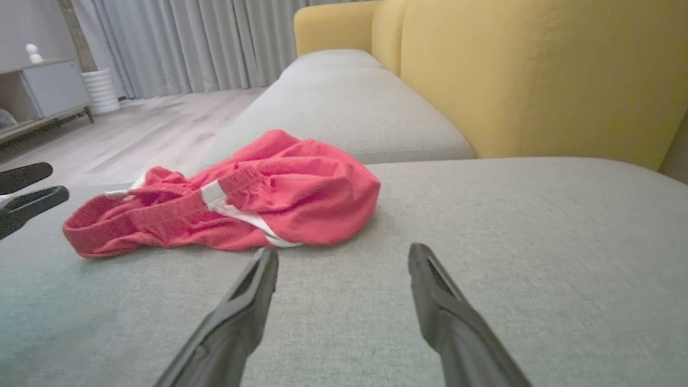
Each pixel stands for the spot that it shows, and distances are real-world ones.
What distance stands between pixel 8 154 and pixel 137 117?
930 millimetres

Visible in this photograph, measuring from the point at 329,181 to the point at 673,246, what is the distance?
0.943 feet

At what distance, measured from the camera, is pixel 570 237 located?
268 mm

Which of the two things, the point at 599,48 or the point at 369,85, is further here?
the point at 369,85

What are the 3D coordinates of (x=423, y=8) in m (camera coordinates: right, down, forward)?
(0.267, -0.620, 1.156)

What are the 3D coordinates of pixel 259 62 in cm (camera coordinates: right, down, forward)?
(-91.1, -140.5, 361.8)

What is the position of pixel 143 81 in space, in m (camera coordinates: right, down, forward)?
(-2.229, -1.235, 3.640)

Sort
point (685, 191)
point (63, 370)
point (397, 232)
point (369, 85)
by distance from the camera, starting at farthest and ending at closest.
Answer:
1. point (369, 85)
2. point (685, 191)
3. point (397, 232)
4. point (63, 370)

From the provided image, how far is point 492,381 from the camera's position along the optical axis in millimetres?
59

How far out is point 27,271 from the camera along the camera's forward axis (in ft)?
0.870

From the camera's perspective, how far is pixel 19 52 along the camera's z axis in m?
2.426

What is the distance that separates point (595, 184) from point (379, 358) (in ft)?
1.105

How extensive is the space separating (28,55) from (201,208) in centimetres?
344.0

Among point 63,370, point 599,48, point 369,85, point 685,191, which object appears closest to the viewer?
point 63,370

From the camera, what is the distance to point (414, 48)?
50.66 inches

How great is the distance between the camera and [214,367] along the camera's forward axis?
0.063 m

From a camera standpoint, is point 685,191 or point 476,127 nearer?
point 685,191

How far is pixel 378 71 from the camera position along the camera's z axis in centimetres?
138.7

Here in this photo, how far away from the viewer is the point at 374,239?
0.271 m

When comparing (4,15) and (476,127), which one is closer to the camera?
(476,127)

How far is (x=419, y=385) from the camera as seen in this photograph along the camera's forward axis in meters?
0.162

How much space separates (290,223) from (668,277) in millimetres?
283

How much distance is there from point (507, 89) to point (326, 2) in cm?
334.9
